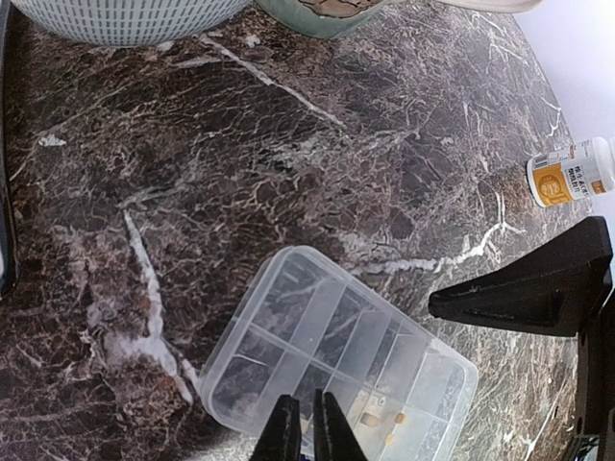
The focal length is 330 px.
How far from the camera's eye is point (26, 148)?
3.42 inches

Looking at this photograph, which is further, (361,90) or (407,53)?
(407,53)

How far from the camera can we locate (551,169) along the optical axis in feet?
0.759

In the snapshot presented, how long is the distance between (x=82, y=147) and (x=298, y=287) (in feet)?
0.321

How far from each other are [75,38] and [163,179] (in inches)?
2.31

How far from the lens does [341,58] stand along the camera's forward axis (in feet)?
0.538

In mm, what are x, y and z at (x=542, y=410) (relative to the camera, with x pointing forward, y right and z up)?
(222, 232, -171)

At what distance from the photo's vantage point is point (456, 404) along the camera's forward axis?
14.5cm

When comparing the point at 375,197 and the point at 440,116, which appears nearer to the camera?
the point at 375,197

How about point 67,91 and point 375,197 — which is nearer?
point 67,91

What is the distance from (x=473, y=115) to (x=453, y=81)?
1.23 inches

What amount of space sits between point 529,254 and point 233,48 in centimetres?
15.2

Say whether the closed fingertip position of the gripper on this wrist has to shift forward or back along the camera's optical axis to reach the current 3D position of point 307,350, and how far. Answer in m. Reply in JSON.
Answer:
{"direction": "forward", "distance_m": 0.033}

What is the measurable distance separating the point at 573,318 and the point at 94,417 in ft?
0.627

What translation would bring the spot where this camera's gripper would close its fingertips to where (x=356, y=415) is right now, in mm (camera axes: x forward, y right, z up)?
(37, 23, -27)

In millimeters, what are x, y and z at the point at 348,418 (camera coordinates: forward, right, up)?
(128, 22, -82)

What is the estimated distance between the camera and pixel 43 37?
9.2 cm

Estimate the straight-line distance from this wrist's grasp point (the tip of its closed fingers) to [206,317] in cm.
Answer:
4.6

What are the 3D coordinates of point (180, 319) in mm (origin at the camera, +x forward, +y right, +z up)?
(105, -41, -30)

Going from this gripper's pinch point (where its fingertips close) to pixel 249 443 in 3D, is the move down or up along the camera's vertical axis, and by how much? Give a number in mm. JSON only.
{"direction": "down", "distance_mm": 26}

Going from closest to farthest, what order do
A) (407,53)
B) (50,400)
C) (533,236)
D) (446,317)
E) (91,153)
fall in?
(50,400)
(91,153)
(446,317)
(407,53)
(533,236)

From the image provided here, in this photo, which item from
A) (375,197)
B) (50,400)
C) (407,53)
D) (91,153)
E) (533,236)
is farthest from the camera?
(533,236)

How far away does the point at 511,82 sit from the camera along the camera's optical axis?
0.293m

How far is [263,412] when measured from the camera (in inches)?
4.45

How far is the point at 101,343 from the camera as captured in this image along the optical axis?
9.1 centimetres

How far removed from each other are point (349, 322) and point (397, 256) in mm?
42

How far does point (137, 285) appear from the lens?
0.330 ft
